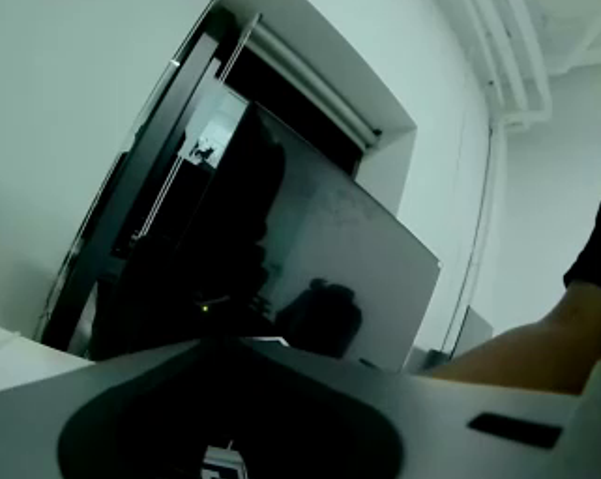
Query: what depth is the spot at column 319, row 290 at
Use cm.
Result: The depth is 43.9 cm.
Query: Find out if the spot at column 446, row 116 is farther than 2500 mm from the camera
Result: No.
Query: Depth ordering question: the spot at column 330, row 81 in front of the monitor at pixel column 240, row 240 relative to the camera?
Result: No.
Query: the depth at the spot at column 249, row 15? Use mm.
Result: About 739 mm.
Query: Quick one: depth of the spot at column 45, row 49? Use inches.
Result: About 14.4 in from the camera.
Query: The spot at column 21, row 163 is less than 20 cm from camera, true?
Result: No.
